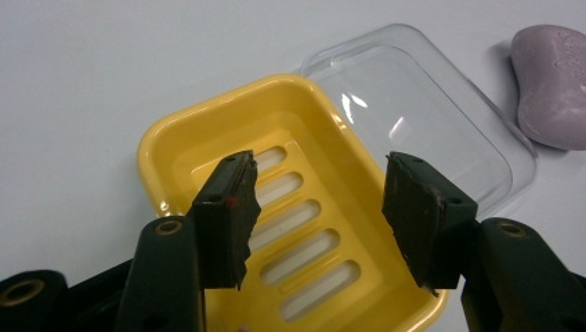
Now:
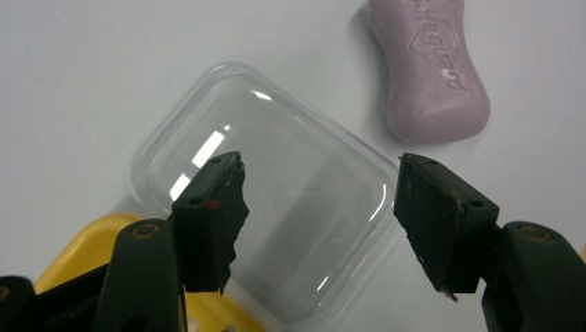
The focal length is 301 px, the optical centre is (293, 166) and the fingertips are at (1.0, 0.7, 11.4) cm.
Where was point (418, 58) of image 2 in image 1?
[561, 72]
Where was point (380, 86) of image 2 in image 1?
[512, 95]
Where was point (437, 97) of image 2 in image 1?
[576, 101]
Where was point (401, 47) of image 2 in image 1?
[546, 64]
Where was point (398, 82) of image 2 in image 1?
[539, 86]
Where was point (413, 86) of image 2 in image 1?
[555, 89]
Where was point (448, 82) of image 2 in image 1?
[584, 94]
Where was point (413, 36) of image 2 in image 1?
[558, 59]
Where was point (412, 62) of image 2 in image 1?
[555, 74]
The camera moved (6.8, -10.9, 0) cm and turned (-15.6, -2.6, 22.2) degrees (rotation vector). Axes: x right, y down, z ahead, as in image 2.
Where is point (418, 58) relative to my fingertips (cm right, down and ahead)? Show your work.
In image 1: (561, 72)
Lens distortion: small
With the camera's turn undone = (561, 72) rotated by (15.6, 2.6, -22.2) degrees = (556, -164)
Parallax in y = -164 - 58 = -222 px
Pixels from centre = -164 - 166 = -330 px
Depth = (focal length · move down - pixels from centre · move ahead) / parallax = (301 · (-10.9) - (-330) · 0) / (-222) = (-3280.9 - 0) / (-222) = -3280.9 / (-222) = 14.8 cm
Right of the camera = (x - centre x) · depth / focal length = (418 - 293) · 14.8 / 301 = 6.1 cm
Down from the camera = (y - centre y) · depth / focal length = (58 - 166) · 14.8 / 301 = -5.3 cm
Offset = (right, down, depth) - fingertips = (6.1, -5.3, 14.8) - (1.0, 0.7, 11.4) = (5.1, -6.0, 3.4) cm
Between the fingers? no
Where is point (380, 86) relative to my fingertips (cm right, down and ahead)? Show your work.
In image 1: (512, 95)
Lens distortion: small
With the camera's turn undone = (512, 95) rotated by (15.6, 2.6, -22.2) degrees = (501, -104)
Parallax in y = -104 - 86 = -190 px
Pixels from centre = -104 - 166 = -270 px
Depth = (focal length · move down - pixels from centre · move ahead) / parallax = (301 · (-10.9) - (-270) · 0) / (-190) = (-3280.9 - 0) / (-190) = -3280.9 / (-190) = 17.3 cm
Right of the camera = (x - centre x) · depth / focal length = (380 - 293) · 17.3 / 301 = 5.0 cm
Down from the camera = (y - centre y) · depth / focal length = (86 - 166) · 17.3 / 301 = -4.6 cm
Offset = (right, down, depth) - fingertips = (5.0, -4.6, 17.3) - (1.0, 0.7, 11.4) = (4.0, -5.3, 5.9) cm
Between the fingers? no
